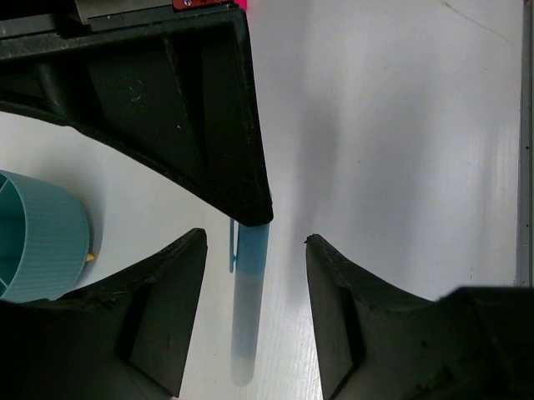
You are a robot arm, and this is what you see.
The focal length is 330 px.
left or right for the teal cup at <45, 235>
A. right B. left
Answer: B. left
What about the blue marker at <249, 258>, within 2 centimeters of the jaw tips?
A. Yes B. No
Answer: A. Yes
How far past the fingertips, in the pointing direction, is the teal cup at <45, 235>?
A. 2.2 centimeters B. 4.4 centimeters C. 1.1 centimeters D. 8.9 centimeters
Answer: D. 8.9 centimeters
